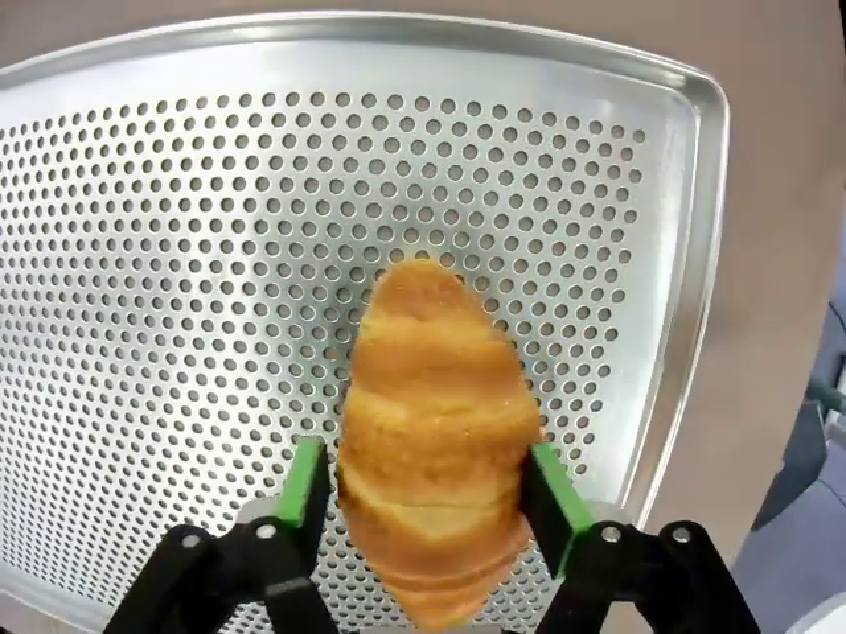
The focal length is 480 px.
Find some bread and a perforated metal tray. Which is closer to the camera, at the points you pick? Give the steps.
Bread: at (442, 416), depth ≈ 12.4 cm
Perforated metal tray: at (216, 184), depth ≈ 14.4 cm
Compare the depths: 12.4 < 14.4
Answer: bread
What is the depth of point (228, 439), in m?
0.169
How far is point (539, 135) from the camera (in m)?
0.143
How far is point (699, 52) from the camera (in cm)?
13.3
